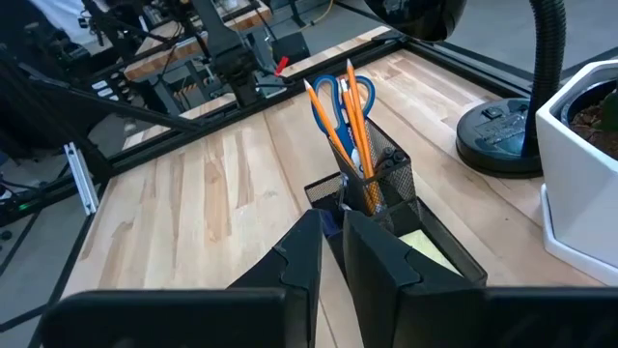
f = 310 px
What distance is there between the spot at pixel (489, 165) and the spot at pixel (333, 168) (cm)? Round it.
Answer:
~21cm
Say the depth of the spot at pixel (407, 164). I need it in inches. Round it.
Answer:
~12in
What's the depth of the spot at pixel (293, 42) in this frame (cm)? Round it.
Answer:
~205cm
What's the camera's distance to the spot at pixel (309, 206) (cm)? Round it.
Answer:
~43cm
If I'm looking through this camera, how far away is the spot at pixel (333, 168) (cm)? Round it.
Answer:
~48cm
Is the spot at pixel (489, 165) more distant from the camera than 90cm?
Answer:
No
